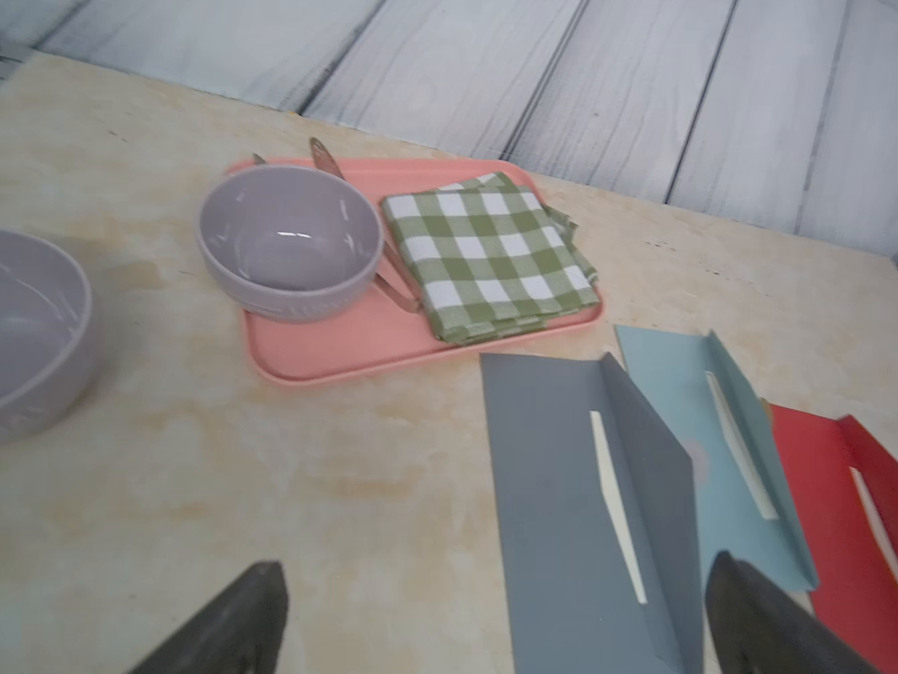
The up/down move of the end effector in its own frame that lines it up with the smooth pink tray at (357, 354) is 8 cm down.
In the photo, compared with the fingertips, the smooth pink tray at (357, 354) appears higher.
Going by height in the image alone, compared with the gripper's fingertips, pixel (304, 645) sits lower.
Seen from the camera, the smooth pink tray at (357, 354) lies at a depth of 32 cm.
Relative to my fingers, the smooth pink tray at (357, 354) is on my left.
